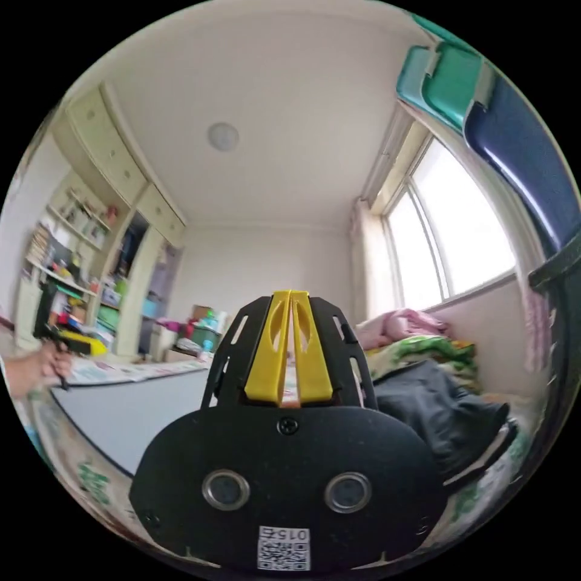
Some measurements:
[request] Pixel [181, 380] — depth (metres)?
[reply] about 0.86 meters
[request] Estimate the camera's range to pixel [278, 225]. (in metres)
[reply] about 3.69 meters
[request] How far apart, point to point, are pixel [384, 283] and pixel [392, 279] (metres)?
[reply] about 0.18 meters
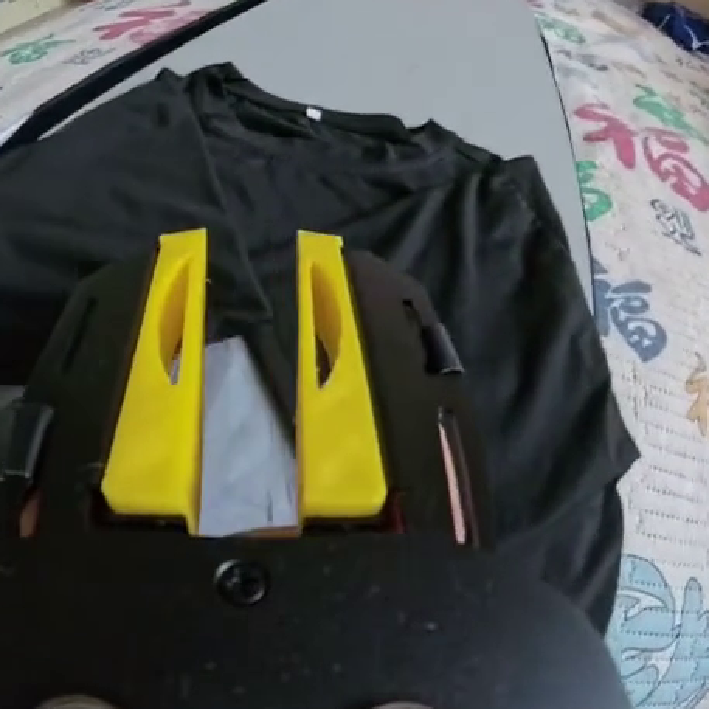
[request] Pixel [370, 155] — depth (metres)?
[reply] about 0.37 meters
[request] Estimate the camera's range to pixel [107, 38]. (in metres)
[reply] about 0.51 meters
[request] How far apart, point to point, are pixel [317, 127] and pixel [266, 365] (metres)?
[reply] about 0.27 meters
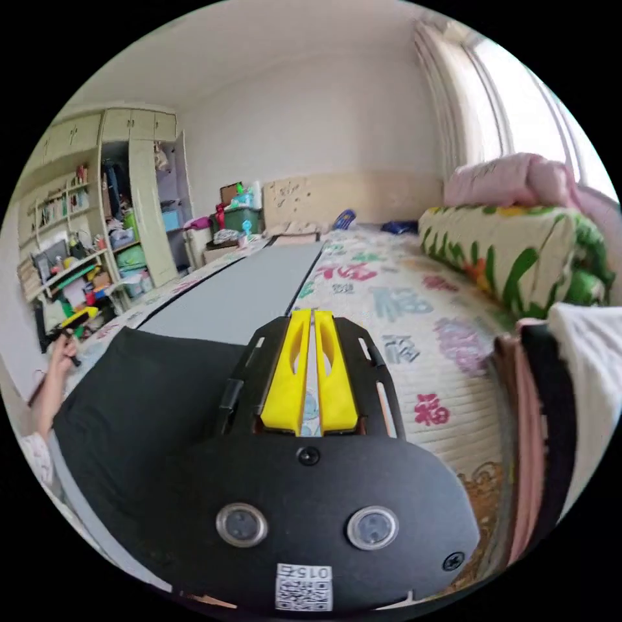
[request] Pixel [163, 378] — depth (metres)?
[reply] about 0.29 meters
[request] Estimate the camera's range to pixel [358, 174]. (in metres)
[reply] about 1.88 meters
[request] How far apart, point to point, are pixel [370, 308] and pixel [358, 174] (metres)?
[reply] about 2.30 meters
